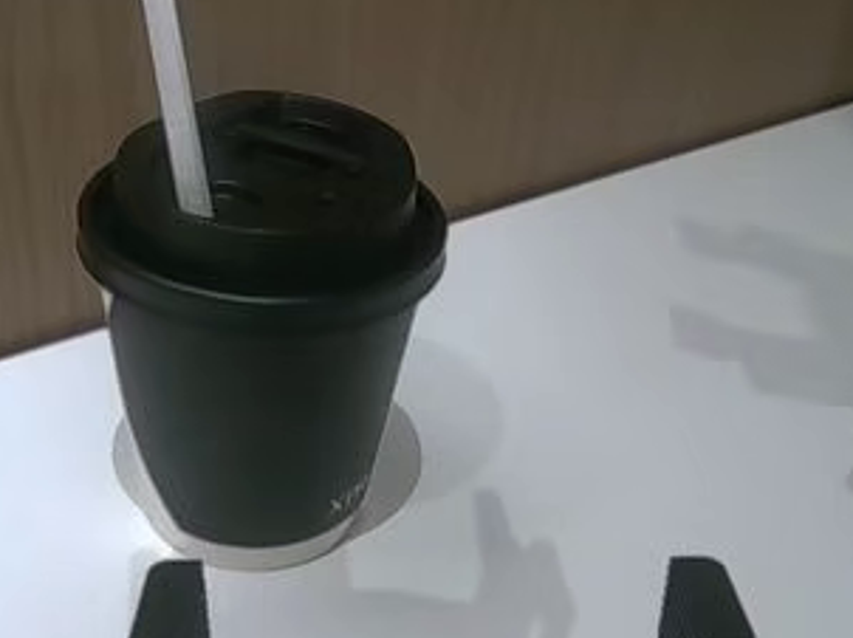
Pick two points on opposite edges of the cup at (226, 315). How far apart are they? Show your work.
Actual span ≈ 7.8 cm
Edge pixels: (86, 267), (396, 374)
Span in the image = sqrt((396 - 86)^2 + (374 - 267)^2) = 328 px
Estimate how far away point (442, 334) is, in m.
0.41
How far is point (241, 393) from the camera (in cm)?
25.6
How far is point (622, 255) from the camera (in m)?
0.48
